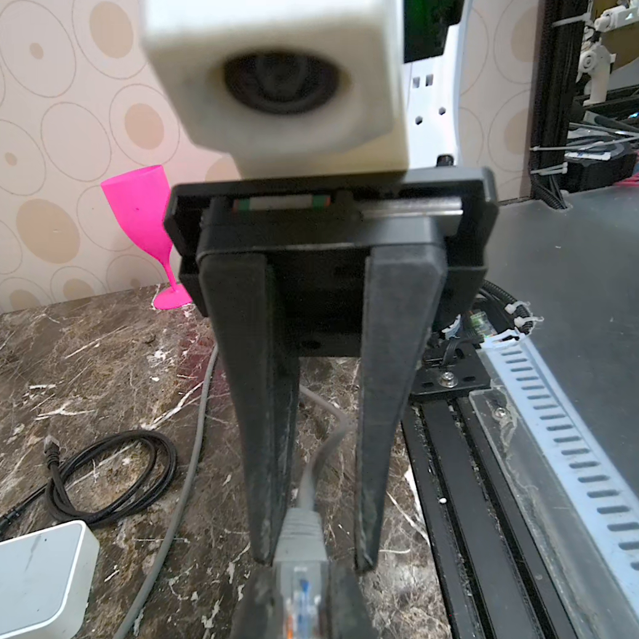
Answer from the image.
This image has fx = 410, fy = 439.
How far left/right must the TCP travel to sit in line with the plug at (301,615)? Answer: right: 0.1 centimeters
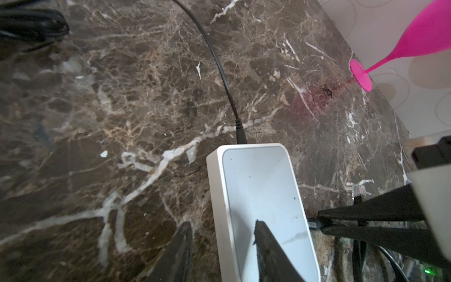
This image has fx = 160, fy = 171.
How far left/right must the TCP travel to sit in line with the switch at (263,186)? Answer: right: 3.1 centimeters
